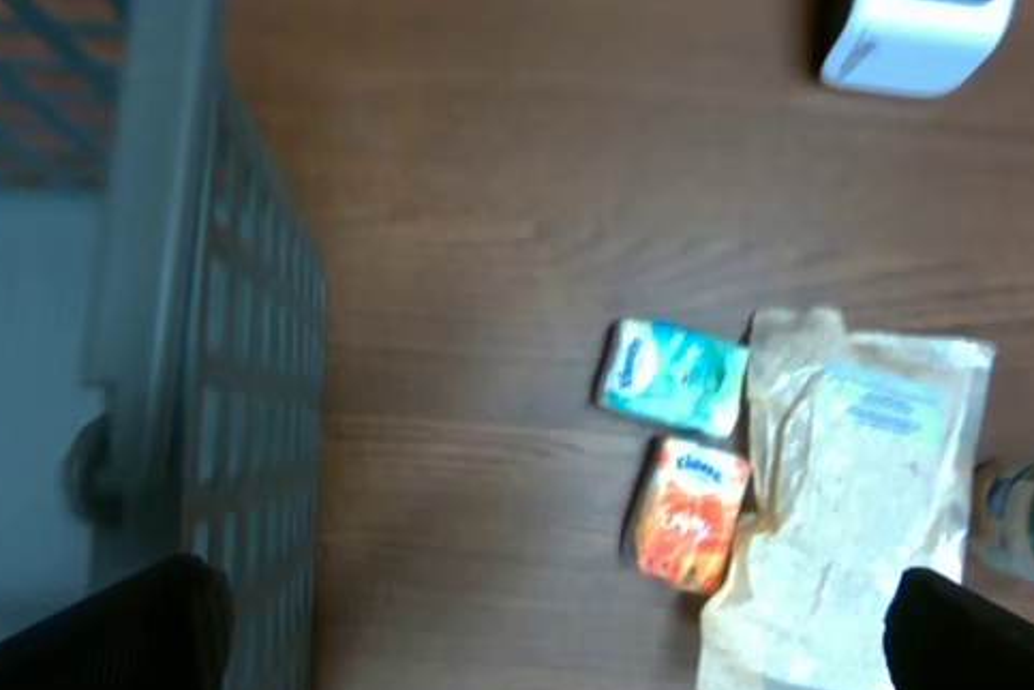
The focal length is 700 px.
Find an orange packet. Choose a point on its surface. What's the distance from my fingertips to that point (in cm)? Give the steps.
Where the fingertips would meet: pixel (546, 597), depth ~ 9.5 cm
Orange packet: pixel (701, 474), depth ~ 38.1 cm
Forward = object depth - fingertip depth = 38.1 - 9.5 = 28.6 cm
Right of the fingertips ~ 8.2 cm
Down from the fingertips ~ 3.4 cm
Distance = sqrt(forward**2 + right**2 + down**2) = sqrt(28.6**2 + 8.2**2 + 3.4**2) = 29.9 cm
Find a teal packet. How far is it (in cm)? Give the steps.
Location: (675, 369)
Edges: (608, 359), (739, 393)
Size in the image = sqrt((739 - 608)**2 + (393 - 359)**2) = 135 px
True size ~ 7.4 cm
Distance from the camera = focal length * true size / size in the image = 700 * 7.4 / 135 = 38.4 cm
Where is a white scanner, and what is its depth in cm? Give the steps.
Location: (928, 9)
Edges: (838, 31), (1005, 31)
Size in the image = 1005 - 838 = 167 px
True size ~ 9.2 cm
Distance from the camera = focal length * true size / size in the image = 700 * 9.2 / 167 = 38.6 cm
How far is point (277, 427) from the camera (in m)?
0.267
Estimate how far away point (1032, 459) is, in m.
0.420
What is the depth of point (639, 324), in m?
0.388
